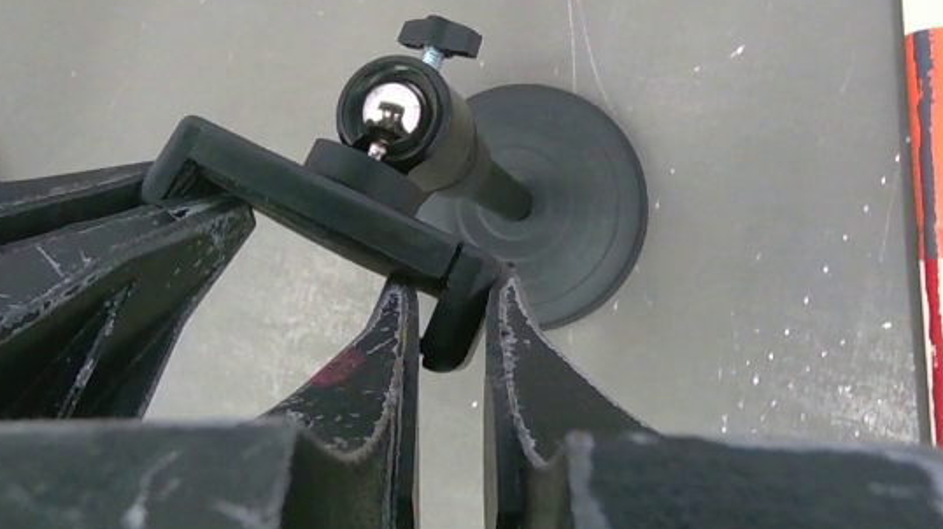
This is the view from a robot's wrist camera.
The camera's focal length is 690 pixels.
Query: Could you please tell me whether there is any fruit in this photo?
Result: No, there isn't.
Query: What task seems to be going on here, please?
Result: Gripping or adjusting a stand's clamp
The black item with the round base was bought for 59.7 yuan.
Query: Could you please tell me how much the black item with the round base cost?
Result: It cost 59.7 yuan.
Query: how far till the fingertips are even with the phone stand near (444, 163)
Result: ~27 millimeters.
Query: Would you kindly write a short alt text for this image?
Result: Dark, scuffed gripper jaws close around the end of a black stand's clamp above a grey surface.
